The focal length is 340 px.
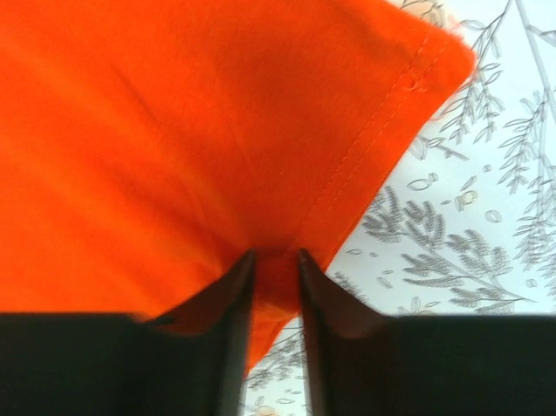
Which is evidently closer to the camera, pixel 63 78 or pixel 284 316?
pixel 63 78

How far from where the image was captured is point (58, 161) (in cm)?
13.4

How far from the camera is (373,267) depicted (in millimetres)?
161

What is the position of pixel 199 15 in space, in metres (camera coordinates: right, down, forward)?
(-0.027, -0.065, 0.116)

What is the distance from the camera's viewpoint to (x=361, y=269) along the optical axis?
16.1cm

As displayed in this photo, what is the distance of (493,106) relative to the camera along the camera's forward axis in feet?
0.43

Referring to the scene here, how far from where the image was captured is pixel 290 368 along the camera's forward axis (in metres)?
0.19

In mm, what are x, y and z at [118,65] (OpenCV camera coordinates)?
(-57, -51, 122)

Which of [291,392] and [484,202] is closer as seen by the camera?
[484,202]

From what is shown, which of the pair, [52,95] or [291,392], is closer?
[52,95]

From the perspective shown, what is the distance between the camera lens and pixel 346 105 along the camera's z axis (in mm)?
129

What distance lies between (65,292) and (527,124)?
211 millimetres

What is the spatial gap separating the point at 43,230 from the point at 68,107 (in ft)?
0.18

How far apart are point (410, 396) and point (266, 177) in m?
0.11

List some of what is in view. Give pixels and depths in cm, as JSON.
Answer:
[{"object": "orange cloth", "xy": [175, 129], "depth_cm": 13.1}]

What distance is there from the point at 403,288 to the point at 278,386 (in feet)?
0.30

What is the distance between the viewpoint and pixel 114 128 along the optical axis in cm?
13.0

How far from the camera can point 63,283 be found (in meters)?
0.15
